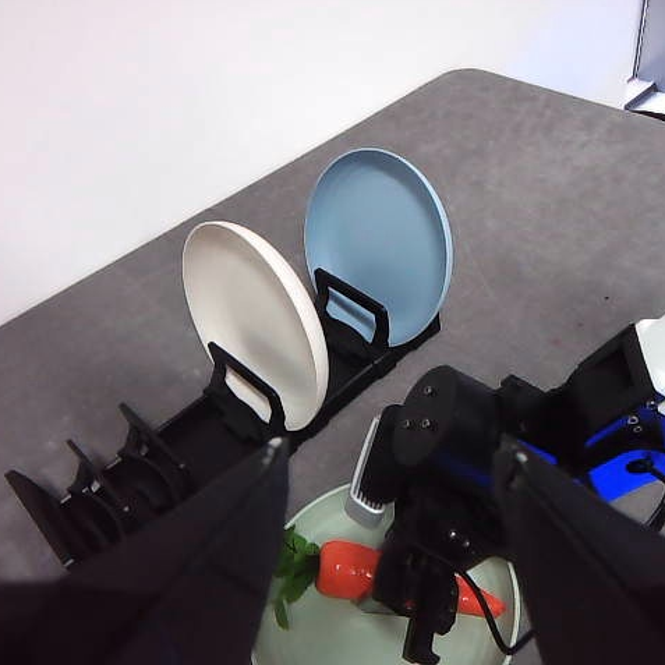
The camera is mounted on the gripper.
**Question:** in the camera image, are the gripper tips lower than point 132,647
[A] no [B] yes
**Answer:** A

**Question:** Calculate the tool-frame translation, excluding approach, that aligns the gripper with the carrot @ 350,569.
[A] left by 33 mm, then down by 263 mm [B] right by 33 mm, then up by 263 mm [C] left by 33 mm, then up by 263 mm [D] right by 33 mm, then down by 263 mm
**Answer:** A

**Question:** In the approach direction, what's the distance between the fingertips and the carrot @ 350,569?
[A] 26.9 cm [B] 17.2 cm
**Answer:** A

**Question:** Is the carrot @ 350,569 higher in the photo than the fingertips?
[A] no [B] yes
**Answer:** A

